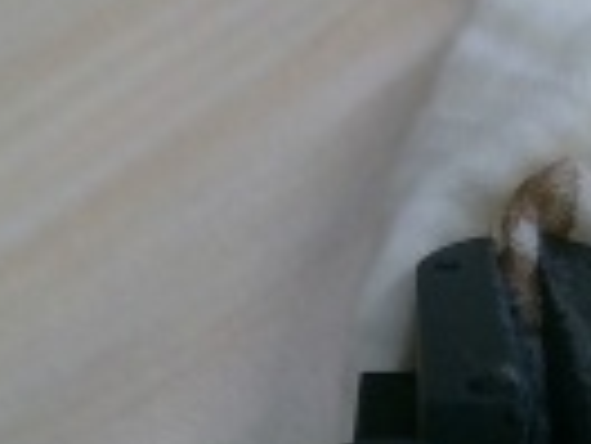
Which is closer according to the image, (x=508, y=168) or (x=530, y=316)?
(x=530, y=316)

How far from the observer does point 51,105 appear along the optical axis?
15.7 cm

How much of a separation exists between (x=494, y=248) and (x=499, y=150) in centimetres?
1.7

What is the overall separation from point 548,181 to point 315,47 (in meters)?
0.058

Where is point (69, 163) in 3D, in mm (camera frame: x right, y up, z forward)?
(-33, 8, 151)

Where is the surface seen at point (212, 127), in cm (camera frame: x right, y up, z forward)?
(-1.2, 1.4, 15.2)

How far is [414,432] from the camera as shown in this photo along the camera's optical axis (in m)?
0.083

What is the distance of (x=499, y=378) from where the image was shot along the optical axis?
0.079 m

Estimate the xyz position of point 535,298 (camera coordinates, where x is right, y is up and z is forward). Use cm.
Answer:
(2.5, -0.8, 9.8)

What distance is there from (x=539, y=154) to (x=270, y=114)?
0.164 ft

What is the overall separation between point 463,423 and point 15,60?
11.1 centimetres

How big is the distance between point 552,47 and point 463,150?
20 mm

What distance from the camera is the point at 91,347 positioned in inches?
5.31

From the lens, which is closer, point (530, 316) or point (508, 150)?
point (530, 316)

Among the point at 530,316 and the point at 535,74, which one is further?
the point at 535,74

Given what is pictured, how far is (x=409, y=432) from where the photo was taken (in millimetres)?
84

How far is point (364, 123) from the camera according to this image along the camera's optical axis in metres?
0.150

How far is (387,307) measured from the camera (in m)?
0.117

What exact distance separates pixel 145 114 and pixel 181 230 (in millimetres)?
22

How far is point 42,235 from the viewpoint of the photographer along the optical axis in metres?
0.145

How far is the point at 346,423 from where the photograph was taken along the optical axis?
4.86 inches
